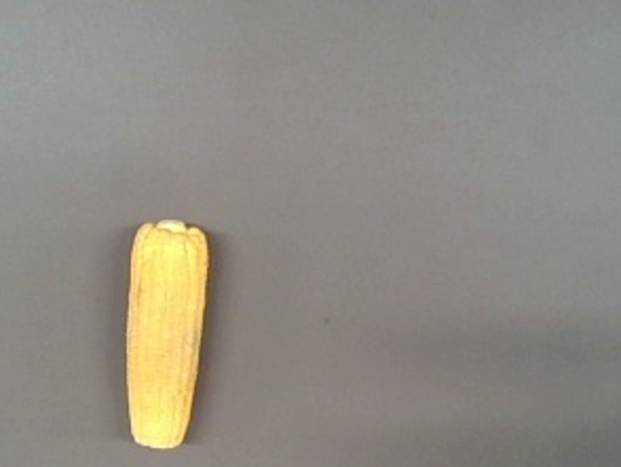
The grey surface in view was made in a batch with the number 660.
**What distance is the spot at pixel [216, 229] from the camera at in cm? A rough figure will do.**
Around 57 cm

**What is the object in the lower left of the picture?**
It looks like an ear of corn, possibly a toy or model one.

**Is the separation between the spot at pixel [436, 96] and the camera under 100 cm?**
Yep

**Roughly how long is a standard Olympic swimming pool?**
A standard Olympic swimming pool is 50 metres long.

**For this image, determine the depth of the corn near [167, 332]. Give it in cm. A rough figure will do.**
Around 53 cm

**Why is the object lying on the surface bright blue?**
It isn't blue; the object lying on the surface is yellow.

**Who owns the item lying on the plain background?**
Can't tell from the photo.

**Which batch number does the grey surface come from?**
Batch number 660.

